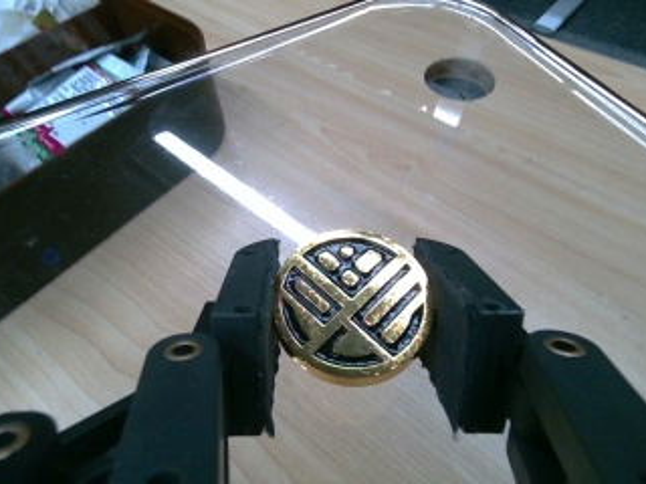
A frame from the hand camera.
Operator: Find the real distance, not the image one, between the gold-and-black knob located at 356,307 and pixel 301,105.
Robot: The straight-line distance between the gold-and-black knob located at 356,307 and pixel 301,105 is 25.1 centimeters.
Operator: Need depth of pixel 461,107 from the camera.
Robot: In this image, the depth of pixel 461,107 is roughly 30.4 centimeters.
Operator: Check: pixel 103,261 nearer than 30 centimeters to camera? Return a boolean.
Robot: True
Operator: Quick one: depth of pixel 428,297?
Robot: The range from the camera to pixel 428,297 is 8.6 centimeters.
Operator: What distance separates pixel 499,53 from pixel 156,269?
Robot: The estimated distance from pixel 156,269 to pixel 499,53 is 29.4 centimeters.
